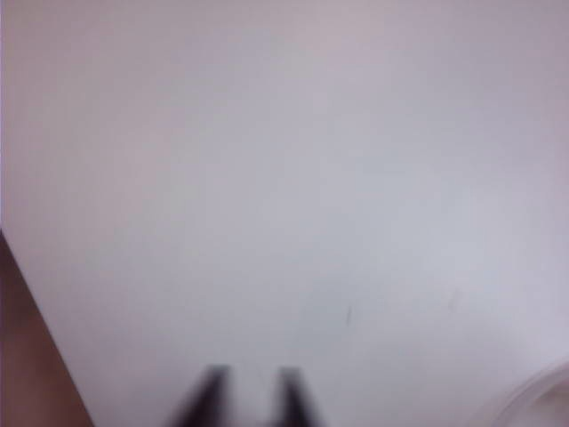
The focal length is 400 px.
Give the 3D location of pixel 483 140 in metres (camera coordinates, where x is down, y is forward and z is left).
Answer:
(-0.043, 0.244, -0.116)

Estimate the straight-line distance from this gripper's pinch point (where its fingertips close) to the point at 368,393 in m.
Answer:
0.139

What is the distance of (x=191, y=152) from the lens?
0.286 m

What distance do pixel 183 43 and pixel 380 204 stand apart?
0.668 ft

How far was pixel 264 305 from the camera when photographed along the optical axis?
0.239m

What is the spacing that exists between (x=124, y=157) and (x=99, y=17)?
0.146 m

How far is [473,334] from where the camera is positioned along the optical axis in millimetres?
211

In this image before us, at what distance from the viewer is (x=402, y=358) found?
21.4cm

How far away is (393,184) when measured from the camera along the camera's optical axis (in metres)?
0.247

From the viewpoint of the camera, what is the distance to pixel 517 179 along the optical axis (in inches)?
9.16

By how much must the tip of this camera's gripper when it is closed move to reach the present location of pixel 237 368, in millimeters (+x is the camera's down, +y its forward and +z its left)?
(51, 134, 20)

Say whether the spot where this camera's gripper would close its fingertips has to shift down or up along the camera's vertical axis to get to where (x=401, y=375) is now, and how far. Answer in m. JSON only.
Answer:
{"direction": "down", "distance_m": 0.048}

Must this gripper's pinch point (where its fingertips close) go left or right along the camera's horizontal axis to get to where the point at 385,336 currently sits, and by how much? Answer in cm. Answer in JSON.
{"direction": "right", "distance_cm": 6.1}

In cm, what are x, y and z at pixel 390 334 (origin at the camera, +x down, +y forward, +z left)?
(6.6, 21.9, -5.5)

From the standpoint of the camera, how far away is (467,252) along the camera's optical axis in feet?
0.740

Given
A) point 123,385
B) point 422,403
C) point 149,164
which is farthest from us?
point 149,164

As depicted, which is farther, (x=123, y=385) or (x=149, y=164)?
(x=149, y=164)

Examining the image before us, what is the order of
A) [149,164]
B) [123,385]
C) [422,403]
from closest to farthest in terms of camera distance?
[422,403] < [123,385] < [149,164]

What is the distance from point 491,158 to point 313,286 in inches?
5.07

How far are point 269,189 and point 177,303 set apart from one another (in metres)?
0.092

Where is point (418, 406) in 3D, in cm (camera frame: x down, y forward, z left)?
(9.8, 20.5, -6.5)

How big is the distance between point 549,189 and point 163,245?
235mm

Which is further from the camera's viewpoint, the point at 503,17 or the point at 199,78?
the point at 199,78

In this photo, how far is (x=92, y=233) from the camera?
27.9 centimetres

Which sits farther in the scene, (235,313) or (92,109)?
(92,109)

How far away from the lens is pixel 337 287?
0.233 meters

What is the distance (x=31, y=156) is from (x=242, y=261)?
196mm
